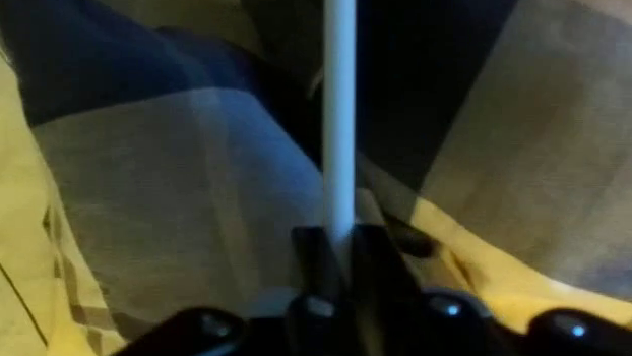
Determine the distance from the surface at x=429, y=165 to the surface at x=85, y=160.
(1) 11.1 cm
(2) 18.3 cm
1
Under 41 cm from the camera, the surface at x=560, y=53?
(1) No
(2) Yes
2
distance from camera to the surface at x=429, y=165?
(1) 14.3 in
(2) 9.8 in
2
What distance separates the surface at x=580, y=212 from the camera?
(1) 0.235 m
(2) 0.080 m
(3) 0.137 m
1
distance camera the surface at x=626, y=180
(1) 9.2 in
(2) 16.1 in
1
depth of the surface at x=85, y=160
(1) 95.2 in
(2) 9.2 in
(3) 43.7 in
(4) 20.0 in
2
